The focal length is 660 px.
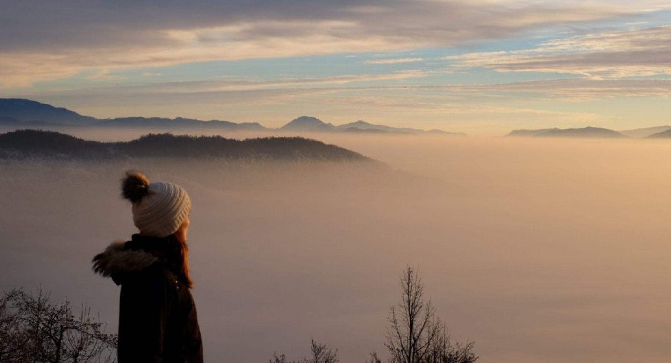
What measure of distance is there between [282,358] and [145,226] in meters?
44.0

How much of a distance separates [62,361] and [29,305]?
583 cm

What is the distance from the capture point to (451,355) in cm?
2741

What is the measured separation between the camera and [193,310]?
4.23 meters

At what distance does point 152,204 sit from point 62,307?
20588 mm

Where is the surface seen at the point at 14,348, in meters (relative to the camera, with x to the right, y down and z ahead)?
(-9.14, 4.76, 18.94)

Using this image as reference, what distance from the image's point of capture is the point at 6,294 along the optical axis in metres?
27.7

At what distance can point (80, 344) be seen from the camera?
19.8 metres

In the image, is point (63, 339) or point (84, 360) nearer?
point (63, 339)

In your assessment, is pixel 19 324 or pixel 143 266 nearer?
pixel 143 266

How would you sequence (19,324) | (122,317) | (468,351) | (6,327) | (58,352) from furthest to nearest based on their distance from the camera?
(468,351) → (19,324) → (6,327) → (58,352) → (122,317)

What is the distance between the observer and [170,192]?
438cm

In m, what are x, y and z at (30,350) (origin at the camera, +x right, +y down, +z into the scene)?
(-8.79, 4.89, 19.14)

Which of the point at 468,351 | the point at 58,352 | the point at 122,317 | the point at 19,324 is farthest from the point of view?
the point at 468,351

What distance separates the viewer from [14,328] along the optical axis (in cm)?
2677

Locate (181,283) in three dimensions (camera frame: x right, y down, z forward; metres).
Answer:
(-0.98, 0.65, 4.23)

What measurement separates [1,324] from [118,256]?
21.1 metres

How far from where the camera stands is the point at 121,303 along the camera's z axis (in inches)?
161

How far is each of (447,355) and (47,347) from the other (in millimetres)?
20948

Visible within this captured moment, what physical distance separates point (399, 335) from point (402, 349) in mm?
3487

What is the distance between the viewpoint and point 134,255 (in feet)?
13.5

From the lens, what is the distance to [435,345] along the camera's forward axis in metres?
31.2

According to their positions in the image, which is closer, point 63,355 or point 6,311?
point 63,355
